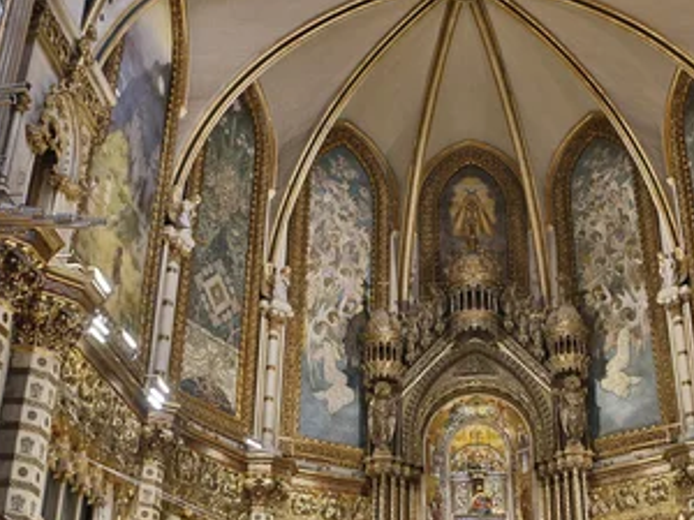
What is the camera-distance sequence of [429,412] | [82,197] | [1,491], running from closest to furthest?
[1,491] → [82,197] → [429,412]

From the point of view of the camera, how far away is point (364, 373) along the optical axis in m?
29.2

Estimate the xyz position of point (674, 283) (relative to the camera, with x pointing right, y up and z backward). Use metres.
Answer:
(8.97, -0.61, -27.06)

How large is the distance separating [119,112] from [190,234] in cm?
375

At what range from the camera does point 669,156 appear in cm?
2835

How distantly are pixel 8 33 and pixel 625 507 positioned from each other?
18717mm

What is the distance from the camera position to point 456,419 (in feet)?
95.8

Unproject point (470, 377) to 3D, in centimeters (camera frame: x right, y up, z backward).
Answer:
(355, -339, -2891)

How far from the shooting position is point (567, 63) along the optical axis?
29.2 m

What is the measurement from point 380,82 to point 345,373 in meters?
8.78

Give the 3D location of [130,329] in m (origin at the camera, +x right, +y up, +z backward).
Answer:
(-4.64, -1.53, -22.74)

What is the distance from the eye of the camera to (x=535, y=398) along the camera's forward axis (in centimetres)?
2822

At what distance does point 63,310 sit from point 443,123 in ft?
56.8

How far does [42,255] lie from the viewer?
16825 millimetres

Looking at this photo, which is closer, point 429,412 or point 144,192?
point 144,192

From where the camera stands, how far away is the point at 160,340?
23.8 metres

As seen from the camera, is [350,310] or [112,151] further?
[350,310]

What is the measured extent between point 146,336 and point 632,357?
13.2m

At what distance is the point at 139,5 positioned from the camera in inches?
868

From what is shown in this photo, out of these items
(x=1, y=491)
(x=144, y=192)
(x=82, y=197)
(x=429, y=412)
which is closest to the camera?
(x=1, y=491)

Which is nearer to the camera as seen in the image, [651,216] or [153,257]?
[153,257]

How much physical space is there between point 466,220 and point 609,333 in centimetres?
624

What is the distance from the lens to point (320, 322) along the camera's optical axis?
29640 millimetres
